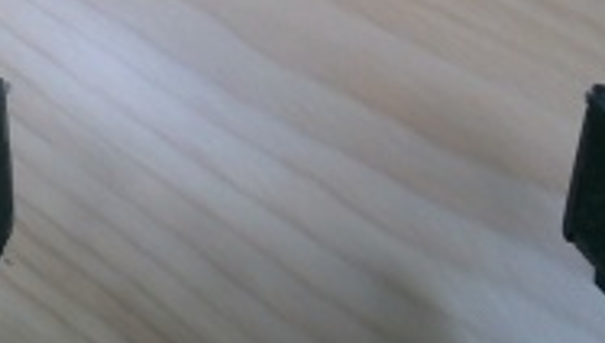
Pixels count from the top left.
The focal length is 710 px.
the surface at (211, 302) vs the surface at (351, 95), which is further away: the surface at (351, 95)
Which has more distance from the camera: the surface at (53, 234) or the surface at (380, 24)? the surface at (380, 24)
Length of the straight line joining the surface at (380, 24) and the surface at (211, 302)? 7.0 cm
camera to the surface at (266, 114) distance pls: 14.2 cm
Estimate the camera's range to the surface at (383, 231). 13.6 cm
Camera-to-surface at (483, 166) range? 14.4 cm
